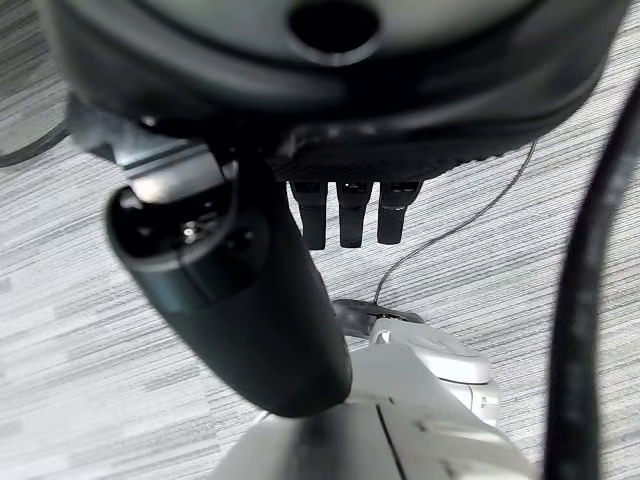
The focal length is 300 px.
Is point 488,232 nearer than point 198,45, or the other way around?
point 198,45

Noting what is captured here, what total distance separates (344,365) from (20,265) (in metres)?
0.950

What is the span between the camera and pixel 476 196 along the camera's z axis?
59.1 cm

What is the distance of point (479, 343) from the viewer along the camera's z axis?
23.34 inches

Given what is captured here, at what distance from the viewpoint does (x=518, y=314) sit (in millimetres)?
582

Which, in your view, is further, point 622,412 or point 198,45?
point 622,412

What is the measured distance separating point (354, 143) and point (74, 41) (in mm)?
74

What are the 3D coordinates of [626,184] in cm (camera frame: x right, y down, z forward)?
(10.0, -2.1, 9.7)

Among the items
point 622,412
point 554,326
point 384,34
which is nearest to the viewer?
point 384,34

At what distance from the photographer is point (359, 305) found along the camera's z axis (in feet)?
1.960

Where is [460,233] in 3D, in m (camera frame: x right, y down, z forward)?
(0.278, -0.033, 0.595)

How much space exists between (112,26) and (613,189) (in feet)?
0.444

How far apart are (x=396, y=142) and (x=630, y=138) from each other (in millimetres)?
60

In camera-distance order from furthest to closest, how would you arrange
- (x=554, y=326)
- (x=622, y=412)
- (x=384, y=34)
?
(x=622, y=412) → (x=554, y=326) → (x=384, y=34)

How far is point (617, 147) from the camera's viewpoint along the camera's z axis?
0.094m

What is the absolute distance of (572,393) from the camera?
92mm

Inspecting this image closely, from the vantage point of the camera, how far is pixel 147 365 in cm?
66.8

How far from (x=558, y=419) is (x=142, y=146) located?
12.9 cm

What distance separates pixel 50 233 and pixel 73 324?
216mm

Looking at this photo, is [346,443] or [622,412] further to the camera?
[622,412]

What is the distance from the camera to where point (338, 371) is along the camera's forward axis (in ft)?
0.286

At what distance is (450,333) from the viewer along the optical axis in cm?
59.9

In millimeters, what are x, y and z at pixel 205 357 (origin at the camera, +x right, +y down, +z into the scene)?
(-25, 24, 67)
